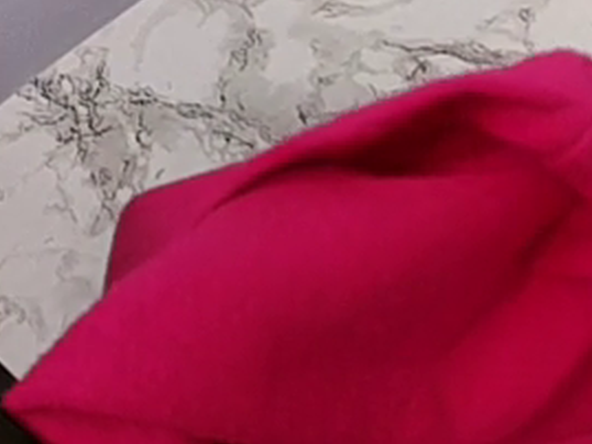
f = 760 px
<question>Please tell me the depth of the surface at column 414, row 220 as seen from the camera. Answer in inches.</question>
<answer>~3.3 in</answer>
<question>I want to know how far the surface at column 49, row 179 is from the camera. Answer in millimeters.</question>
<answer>~416 mm</answer>
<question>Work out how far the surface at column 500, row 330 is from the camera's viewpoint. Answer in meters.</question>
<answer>~0.090 m</answer>
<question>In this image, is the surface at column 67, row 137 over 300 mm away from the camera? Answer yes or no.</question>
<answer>Yes</answer>
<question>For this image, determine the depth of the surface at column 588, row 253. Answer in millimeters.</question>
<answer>~90 mm</answer>
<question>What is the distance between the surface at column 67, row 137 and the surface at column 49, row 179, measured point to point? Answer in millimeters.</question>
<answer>~34 mm</answer>
